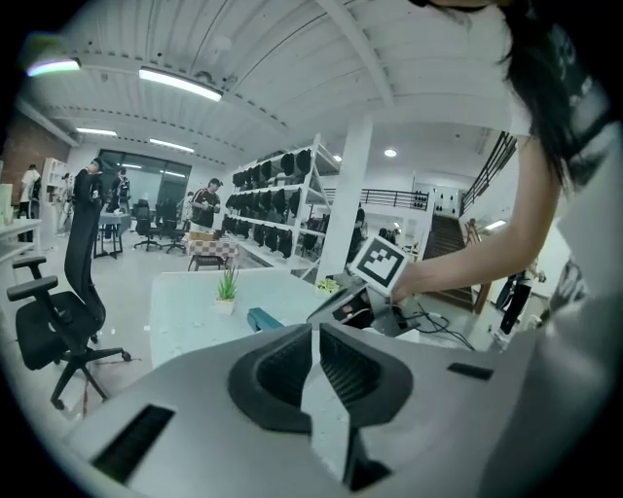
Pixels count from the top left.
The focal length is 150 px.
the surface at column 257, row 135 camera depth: 261 centimeters
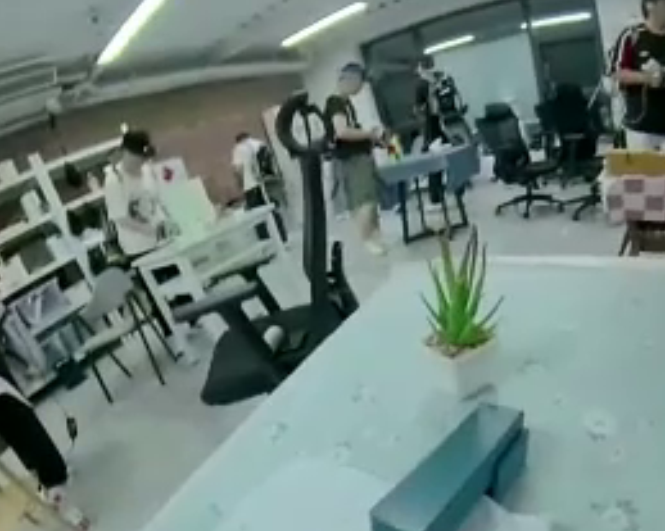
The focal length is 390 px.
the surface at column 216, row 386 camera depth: 114 centimeters
